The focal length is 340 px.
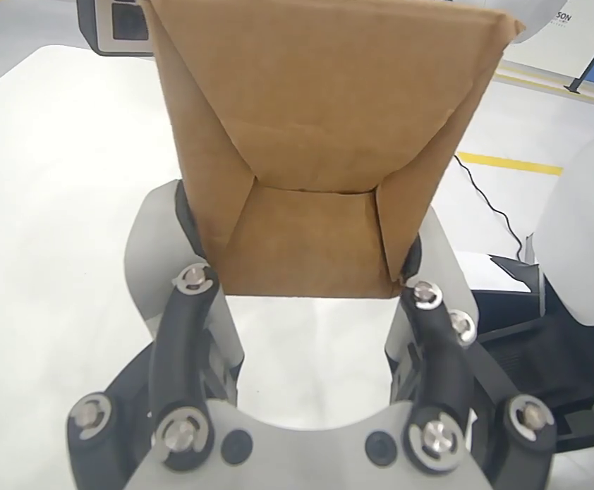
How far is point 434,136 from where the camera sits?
3.41 inches

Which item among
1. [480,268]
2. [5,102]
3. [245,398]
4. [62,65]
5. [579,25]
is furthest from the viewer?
[579,25]

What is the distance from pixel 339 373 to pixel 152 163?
1.095ft

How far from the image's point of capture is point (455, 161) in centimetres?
178.7

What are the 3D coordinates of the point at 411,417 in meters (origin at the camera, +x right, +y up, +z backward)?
(0.022, -0.033, -0.065)

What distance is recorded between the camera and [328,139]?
0.280 ft

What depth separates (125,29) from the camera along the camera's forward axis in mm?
149

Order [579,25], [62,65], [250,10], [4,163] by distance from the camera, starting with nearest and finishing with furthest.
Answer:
[250,10], [4,163], [62,65], [579,25]

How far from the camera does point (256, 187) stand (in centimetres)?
10.0

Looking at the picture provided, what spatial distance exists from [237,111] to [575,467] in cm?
74.2

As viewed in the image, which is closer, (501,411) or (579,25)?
(501,411)

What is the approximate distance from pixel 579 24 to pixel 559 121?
1.138 meters

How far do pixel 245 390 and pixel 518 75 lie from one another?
3975 millimetres

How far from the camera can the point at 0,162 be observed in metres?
0.377

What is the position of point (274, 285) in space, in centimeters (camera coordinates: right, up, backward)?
(-0.7, -1.3, -11.4)

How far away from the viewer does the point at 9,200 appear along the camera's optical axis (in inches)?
13.68

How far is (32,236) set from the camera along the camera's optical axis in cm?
32.8

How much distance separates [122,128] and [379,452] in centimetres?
51.5

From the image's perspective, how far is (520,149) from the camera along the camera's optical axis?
79.70 inches

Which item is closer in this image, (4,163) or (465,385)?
(465,385)

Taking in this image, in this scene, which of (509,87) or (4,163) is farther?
(509,87)

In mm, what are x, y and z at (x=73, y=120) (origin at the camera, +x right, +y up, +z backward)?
(-308, 171, -452)

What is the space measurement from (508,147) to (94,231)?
236.3 cm
